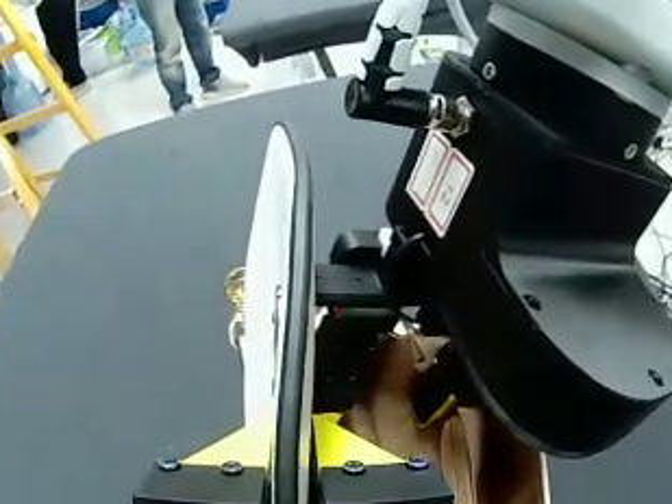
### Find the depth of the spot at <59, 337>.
40.9 cm

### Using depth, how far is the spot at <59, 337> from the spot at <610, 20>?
49.7 cm

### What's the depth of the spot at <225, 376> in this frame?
35.5 cm

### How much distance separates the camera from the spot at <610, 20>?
8.0 cm

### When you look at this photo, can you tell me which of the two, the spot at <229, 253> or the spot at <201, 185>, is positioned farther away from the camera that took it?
The spot at <201, 185>

